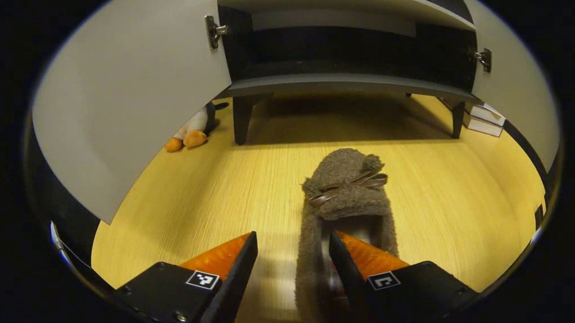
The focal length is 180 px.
Is distance camera to the point at <375, 205> smaller than 5.7 centimeters? Answer yes or no.
Answer: no
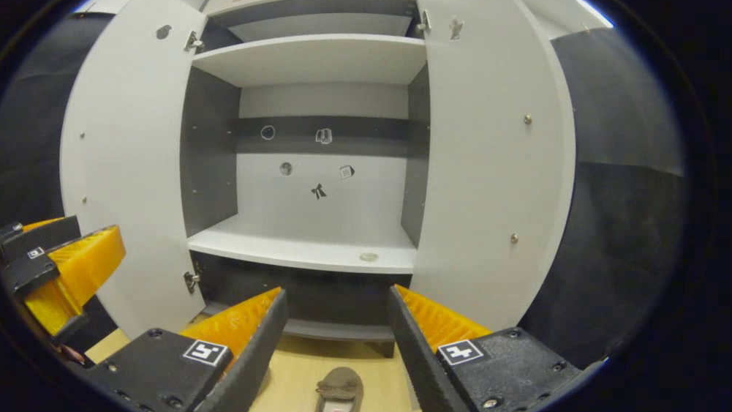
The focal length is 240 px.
Is distance camera to the point at <249, 337> smaller than 20 centimeters? Answer yes or no.
Answer: yes
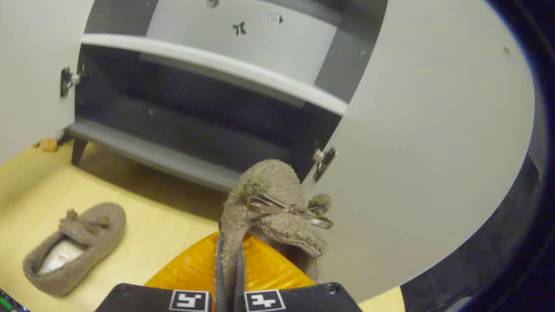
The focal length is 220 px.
Is distance camera to the point at <136, 184> smaller than 70 centimeters? Answer yes or no.
Answer: yes
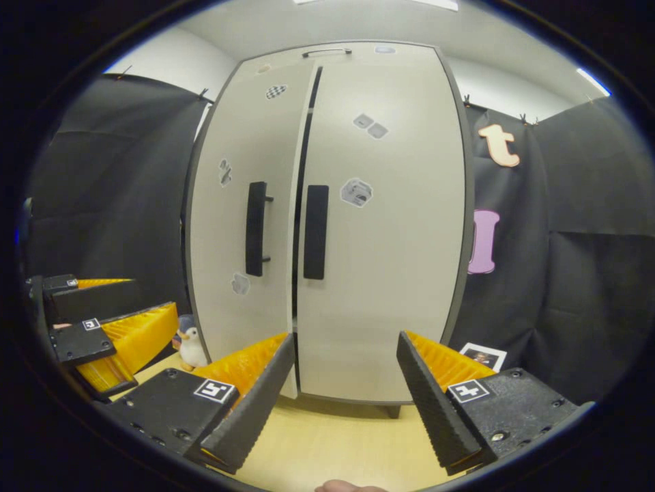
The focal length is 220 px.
Is distance camera to the point at <198, 362> smaller than 90 centimeters? Answer yes or no.
Answer: yes
